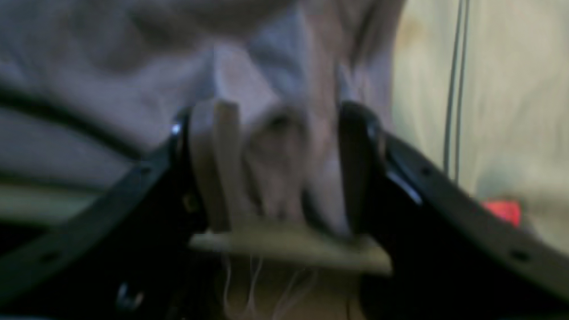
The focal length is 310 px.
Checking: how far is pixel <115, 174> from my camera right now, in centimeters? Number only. 21
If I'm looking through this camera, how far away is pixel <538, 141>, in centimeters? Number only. 22
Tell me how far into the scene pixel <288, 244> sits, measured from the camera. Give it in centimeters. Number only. 21
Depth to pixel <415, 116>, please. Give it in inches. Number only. 9
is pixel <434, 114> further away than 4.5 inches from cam Yes
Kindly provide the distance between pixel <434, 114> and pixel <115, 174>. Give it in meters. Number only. 0.23
